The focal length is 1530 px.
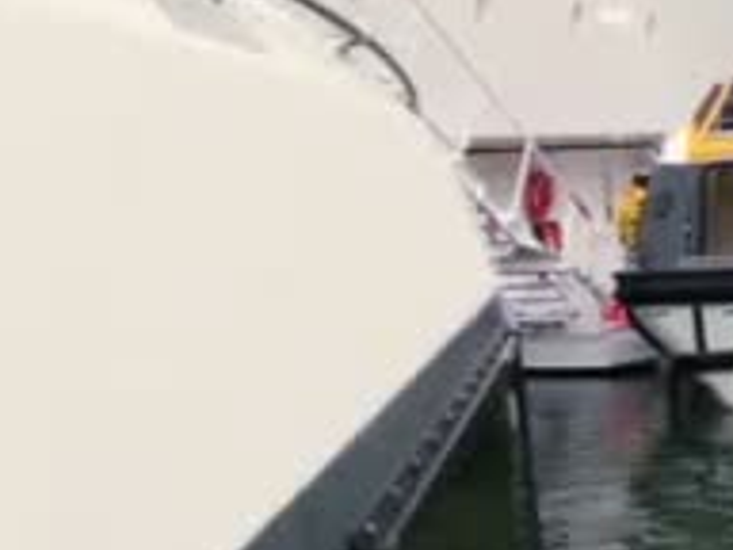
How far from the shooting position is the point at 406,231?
9.65 feet

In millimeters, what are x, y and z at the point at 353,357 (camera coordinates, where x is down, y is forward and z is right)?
(121, 2332, -15)

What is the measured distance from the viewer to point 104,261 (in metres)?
1.64

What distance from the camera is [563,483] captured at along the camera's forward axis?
10.4 meters

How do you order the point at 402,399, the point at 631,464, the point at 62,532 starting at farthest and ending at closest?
the point at 631,464, the point at 402,399, the point at 62,532

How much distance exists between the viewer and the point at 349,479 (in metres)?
2.13

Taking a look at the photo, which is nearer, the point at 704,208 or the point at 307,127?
the point at 307,127

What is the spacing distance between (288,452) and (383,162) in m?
1.10

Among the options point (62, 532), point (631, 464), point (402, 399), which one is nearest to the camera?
point (62, 532)

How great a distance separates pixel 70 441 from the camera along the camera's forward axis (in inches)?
57.3

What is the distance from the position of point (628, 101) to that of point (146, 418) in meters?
13.9

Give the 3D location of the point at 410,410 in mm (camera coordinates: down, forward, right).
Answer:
(218, 2517, 75)

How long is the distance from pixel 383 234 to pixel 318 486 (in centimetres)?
85

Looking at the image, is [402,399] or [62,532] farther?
[402,399]

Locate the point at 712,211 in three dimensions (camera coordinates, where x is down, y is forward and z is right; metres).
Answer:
(-0.51, 12.26, 2.81)

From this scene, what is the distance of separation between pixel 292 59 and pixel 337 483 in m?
0.99

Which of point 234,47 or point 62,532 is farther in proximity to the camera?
point 234,47

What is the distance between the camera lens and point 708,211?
1221cm

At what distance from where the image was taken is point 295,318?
84.4 inches

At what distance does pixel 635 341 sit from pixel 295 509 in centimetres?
1238

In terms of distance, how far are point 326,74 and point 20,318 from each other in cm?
158

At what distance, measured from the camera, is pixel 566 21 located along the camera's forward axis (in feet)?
46.6

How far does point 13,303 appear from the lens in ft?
4.76
